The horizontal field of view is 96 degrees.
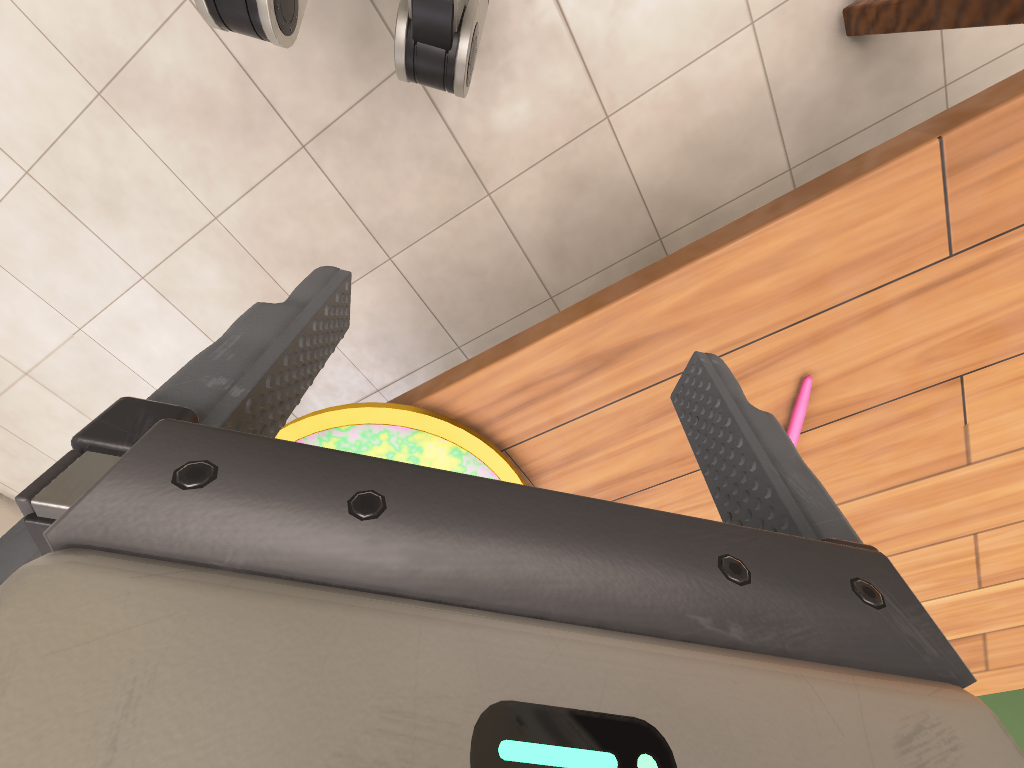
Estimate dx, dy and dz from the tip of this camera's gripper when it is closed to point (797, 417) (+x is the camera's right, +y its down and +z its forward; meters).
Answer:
(0.291, 0.050, 0.327)

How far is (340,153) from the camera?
3.404ft

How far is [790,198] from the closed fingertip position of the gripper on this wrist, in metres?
0.360

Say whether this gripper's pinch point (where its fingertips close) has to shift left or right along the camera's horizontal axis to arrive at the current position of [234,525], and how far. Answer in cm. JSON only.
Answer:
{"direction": "left", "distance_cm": 3.5}

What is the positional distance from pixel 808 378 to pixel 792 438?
0.248ft

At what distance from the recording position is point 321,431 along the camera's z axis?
1.582ft

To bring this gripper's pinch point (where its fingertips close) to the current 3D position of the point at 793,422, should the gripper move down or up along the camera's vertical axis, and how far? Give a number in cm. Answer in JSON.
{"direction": "down", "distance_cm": 5.5}

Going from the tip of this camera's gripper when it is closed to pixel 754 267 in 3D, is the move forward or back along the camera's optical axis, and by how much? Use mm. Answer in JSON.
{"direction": "forward", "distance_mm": 249}

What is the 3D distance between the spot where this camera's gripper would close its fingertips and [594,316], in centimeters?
29.4

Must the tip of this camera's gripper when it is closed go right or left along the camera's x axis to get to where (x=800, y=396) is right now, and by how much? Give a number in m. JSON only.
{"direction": "right", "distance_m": 0.287}

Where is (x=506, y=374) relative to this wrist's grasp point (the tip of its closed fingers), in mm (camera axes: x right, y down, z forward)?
(-9, 5, 321)

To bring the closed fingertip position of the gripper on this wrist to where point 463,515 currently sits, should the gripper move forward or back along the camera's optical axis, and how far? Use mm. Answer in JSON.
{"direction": "back", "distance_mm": 91}

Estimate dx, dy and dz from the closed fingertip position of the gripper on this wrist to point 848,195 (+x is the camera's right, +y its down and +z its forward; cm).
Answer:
(26.2, -13.4, 21.3)

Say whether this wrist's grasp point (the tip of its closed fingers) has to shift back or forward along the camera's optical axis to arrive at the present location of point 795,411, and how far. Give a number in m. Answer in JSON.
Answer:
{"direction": "forward", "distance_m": 0.326}

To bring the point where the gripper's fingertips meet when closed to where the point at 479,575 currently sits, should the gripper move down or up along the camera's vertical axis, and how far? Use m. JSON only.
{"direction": "down", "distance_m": 0.037}

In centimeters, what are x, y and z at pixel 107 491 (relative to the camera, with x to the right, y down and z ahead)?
(-4.5, 1.2, 5.2)

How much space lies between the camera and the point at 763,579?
0.064 metres

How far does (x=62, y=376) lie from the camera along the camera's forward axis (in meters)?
1.421
